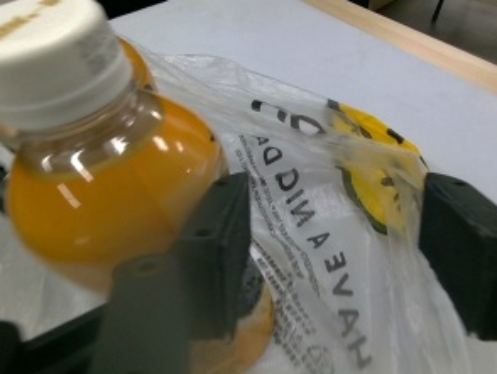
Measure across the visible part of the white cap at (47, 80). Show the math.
Actual size ≈ 2.9 cm
Endpoints: (9, 3), (69, 123)
Apparent size = √((69 − 9)² + (123 − 3)²) = 134 px
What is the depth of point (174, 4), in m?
0.478
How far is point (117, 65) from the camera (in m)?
0.081
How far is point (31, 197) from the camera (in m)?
0.087
